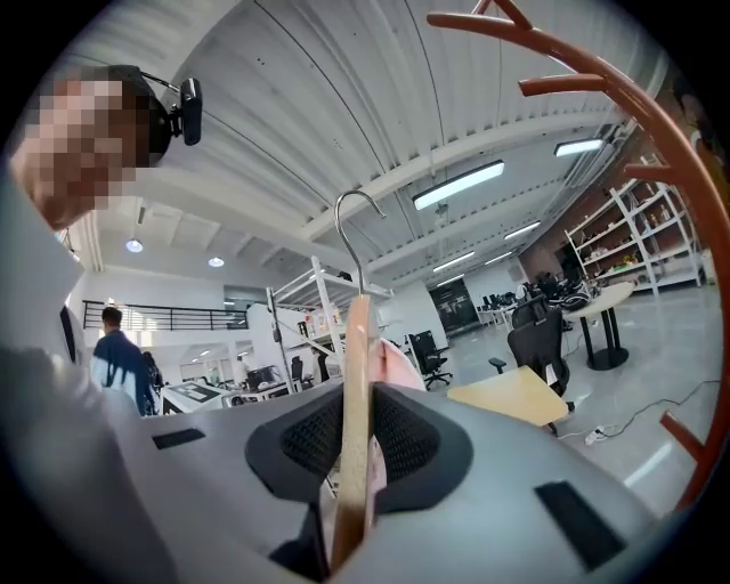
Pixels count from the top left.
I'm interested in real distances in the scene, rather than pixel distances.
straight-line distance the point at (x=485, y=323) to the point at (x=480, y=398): 560 cm
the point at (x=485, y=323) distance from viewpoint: 523 cm
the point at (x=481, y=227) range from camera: 345 cm
